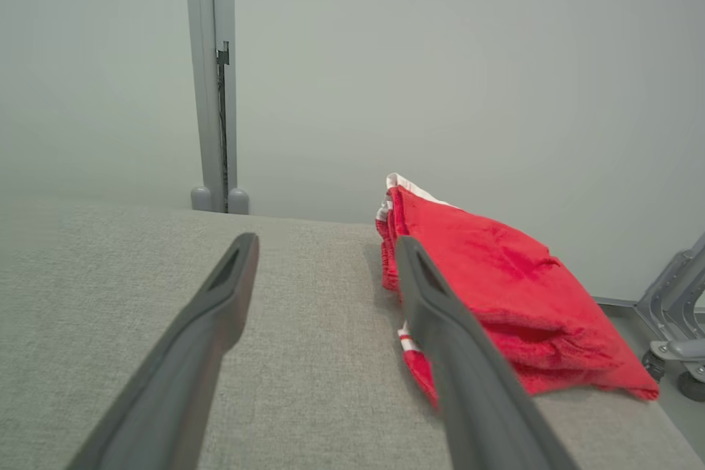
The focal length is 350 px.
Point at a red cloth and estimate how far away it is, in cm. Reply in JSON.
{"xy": [547, 325], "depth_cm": 22.4}
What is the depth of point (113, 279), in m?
0.28
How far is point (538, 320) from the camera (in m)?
0.23
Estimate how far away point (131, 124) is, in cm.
60.1
